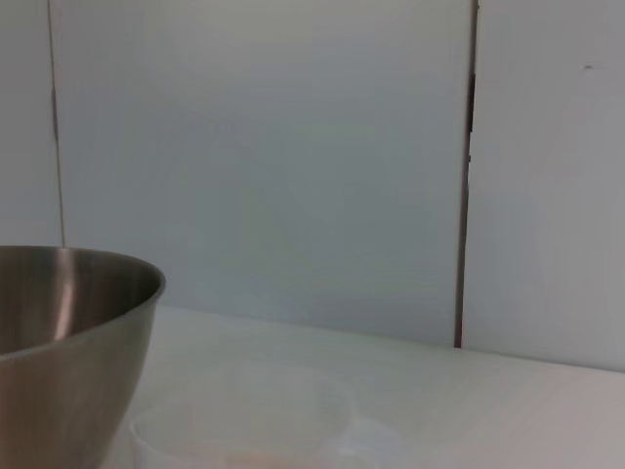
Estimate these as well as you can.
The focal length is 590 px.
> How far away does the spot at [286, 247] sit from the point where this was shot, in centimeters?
Depth: 50.9 centimeters.
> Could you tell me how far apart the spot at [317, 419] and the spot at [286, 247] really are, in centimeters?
roughly 18.5 centimeters
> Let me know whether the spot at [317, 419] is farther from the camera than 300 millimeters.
yes
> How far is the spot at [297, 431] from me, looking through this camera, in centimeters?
About 34.1 centimeters from the camera.
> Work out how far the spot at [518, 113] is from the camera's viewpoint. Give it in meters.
It's 0.419 meters away.
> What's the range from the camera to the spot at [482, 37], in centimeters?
Around 41.8 centimeters.
